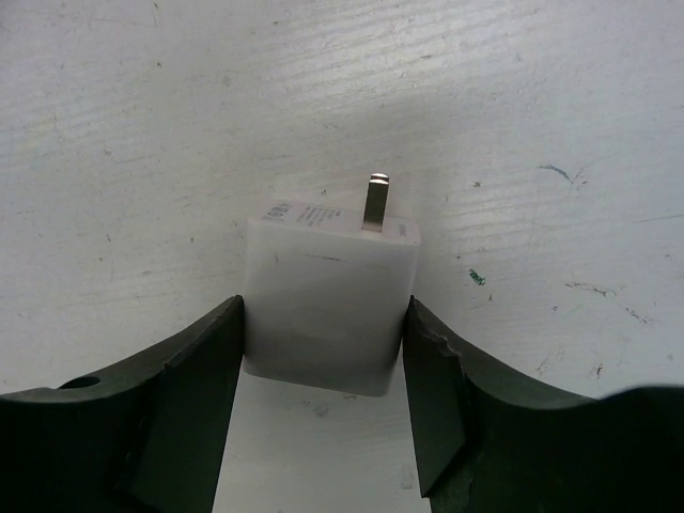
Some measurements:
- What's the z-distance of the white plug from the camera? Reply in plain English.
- The range from the camera to the white plug is 127 millimeters.
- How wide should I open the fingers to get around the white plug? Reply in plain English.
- The physical width of the white plug comes out to 51 millimeters.
